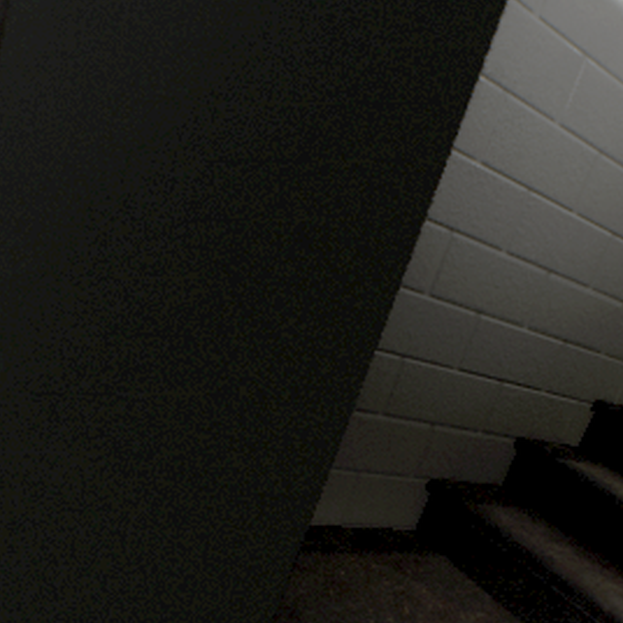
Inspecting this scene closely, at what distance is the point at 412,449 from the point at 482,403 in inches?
10.3

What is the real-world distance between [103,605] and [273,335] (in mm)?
315

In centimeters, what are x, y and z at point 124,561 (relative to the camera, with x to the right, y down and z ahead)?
(-18, 25, 71)

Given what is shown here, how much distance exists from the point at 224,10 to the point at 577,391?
2013 millimetres

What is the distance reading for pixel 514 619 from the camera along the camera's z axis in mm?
1762

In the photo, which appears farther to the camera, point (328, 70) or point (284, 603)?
point (284, 603)

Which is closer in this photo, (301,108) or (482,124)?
(301,108)

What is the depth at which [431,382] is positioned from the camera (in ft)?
6.58

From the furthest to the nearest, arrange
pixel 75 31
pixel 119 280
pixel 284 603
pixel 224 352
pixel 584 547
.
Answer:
pixel 584 547
pixel 284 603
pixel 224 352
pixel 119 280
pixel 75 31

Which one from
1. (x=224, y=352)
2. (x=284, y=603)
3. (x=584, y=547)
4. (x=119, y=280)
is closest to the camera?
(x=119, y=280)

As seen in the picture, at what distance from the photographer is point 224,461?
0.72 m

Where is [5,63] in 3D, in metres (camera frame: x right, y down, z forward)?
(-0.21, -0.17, 0.59)

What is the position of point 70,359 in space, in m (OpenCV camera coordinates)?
(-0.20, 0.05, 0.65)

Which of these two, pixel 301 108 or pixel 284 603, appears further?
pixel 284 603

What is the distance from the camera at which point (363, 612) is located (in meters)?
1.56

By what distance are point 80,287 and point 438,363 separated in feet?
4.82

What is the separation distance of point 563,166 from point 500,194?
22 cm

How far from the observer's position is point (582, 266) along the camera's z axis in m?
2.17

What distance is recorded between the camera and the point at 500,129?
1.87 meters

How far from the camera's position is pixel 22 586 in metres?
0.68

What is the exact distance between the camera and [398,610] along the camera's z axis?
1617 mm

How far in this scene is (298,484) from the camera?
753 mm

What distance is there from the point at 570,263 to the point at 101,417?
1758 millimetres
